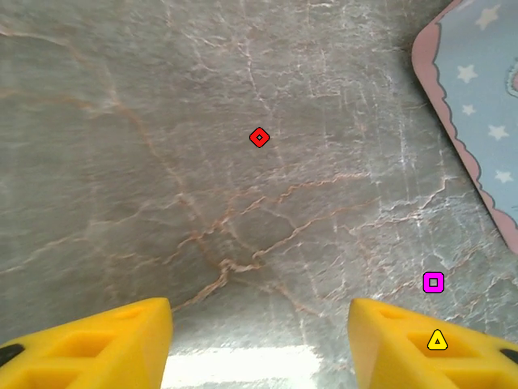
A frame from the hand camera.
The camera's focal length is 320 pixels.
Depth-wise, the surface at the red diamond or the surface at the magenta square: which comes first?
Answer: The surface at the red diamond is closer to the camera.
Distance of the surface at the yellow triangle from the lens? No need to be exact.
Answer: Looks like 0.07 m.
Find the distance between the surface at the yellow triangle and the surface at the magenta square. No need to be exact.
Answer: I get 0.08 m.
